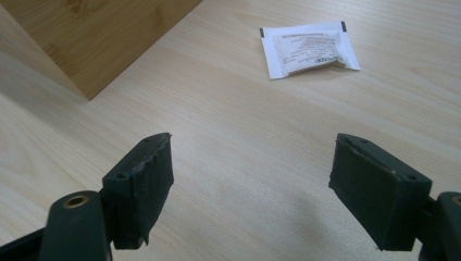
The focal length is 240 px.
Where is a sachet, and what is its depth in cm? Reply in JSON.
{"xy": [307, 49], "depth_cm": 17.2}
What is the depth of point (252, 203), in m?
0.128
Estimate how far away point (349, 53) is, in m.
0.179
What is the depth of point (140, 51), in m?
0.189
